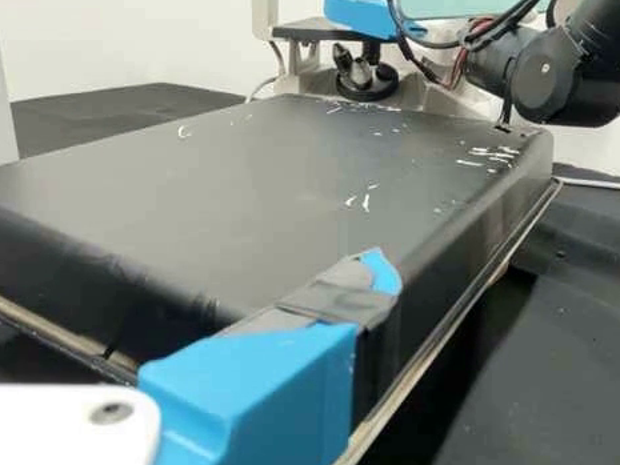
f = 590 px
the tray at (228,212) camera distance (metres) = 0.292
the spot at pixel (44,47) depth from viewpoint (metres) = 0.985
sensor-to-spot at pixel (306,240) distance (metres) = 0.265
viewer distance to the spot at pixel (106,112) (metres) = 0.915
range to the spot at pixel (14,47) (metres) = 0.950
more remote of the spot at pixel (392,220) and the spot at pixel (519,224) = spot at pixel (519,224)
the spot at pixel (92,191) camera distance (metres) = 0.311
